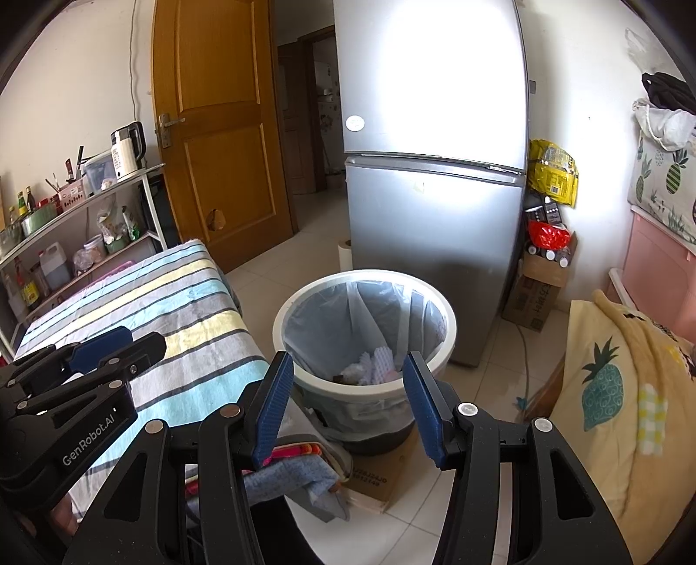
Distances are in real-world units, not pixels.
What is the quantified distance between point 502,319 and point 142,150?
5.357ft

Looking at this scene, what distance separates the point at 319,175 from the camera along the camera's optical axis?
289.4 cm

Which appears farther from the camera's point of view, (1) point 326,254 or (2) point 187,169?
(1) point 326,254

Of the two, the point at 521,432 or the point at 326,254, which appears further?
the point at 326,254

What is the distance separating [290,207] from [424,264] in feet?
4.327

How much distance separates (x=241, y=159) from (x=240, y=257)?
1.925ft

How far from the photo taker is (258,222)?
1.547m

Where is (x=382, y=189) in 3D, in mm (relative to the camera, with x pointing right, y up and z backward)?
(93, 266, -651)

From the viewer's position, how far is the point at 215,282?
1.234ft

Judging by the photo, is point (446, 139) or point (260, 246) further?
point (260, 246)

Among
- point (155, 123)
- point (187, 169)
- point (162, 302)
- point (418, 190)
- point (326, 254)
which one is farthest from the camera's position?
point (326, 254)

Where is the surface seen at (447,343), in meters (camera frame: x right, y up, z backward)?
(0.118, -0.059, -0.292)

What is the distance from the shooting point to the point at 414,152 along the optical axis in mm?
552

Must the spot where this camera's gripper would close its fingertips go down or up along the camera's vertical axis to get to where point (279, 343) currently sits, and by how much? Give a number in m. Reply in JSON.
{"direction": "down", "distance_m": 0.027}

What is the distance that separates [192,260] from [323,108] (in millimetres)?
3155

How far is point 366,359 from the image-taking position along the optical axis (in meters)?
0.475

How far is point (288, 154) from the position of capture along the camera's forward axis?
267.4 centimetres

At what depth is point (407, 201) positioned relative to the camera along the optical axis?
62.6 centimetres

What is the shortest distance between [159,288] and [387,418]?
407 mm

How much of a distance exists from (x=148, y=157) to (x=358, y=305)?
4.936 ft

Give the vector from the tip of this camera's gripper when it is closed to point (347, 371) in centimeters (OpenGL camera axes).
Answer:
(0.0, -9.6, -30.6)

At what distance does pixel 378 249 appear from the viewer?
0.768 m

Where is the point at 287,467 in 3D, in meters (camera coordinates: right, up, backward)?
(-0.042, -0.124, -0.157)

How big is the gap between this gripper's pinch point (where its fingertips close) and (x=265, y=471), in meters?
0.106

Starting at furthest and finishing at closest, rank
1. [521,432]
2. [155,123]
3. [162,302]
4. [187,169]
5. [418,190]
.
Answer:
[187,169]
[155,123]
[418,190]
[162,302]
[521,432]

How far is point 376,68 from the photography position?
0.474 meters

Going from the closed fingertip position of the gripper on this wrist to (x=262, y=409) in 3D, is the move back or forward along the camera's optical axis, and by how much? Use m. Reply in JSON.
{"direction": "back", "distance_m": 0.051}
